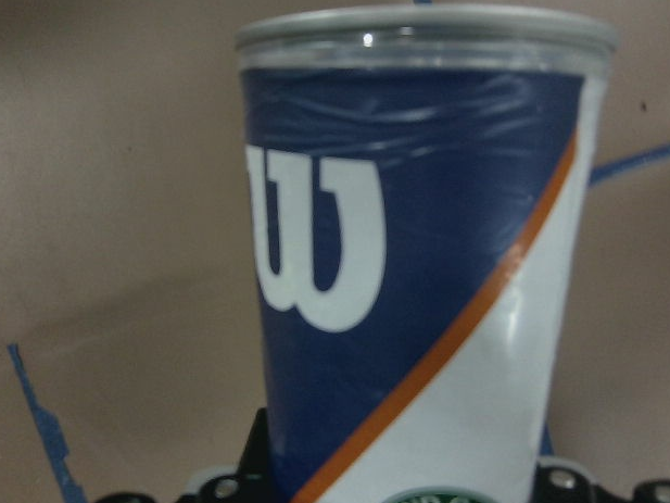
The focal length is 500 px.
Find the distance between pixel 229,409 and pixel 616,110.
(1) 26.2 centimetres (2) 12.9 centimetres
1
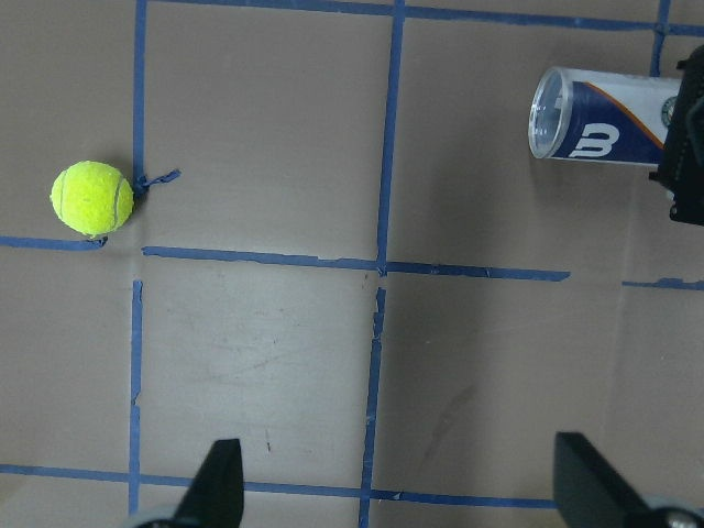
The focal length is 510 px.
Find the distance between pixel 84,454 and pixel 76,191.
(1) 7.5 centimetres (2) 18.0 centimetres (3) 11.6 centimetres (4) 27.9 centimetres
4
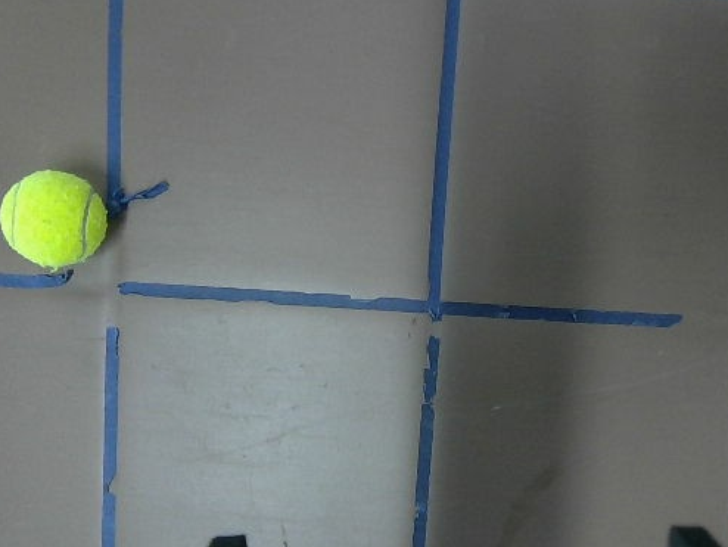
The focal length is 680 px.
Find the distance between pixel 450,126 and pixel 305,30.
(1) 7.8 centimetres (2) 3.2 centimetres (3) 5.0 centimetres (4) 12.3 centimetres
4
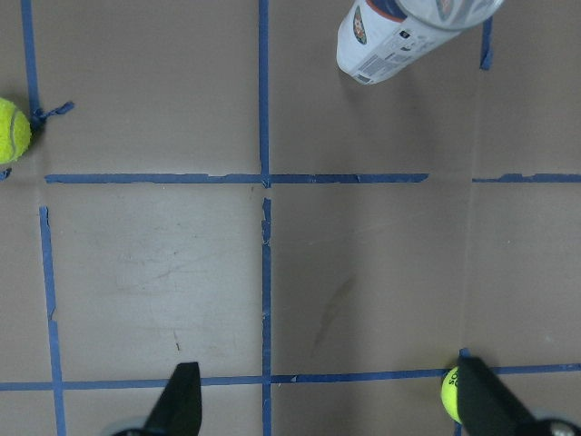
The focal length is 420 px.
Find the distance between pixel 492,366 and pixel 310,397.
(1) 23.0 centimetres (2) 14.1 centimetres
1
